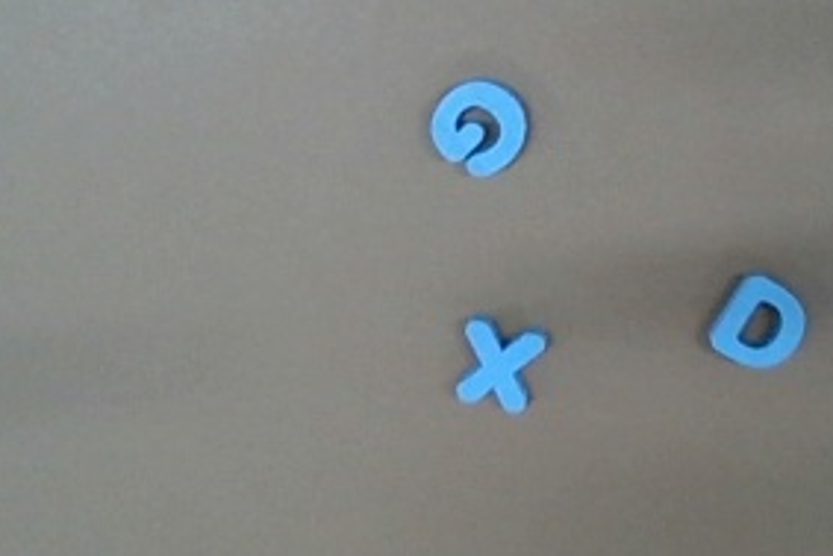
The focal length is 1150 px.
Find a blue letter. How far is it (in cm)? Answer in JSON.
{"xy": [754, 292], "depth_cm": 40.7}
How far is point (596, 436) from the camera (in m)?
0.427
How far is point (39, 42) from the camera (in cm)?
39.8
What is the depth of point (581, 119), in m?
0.401
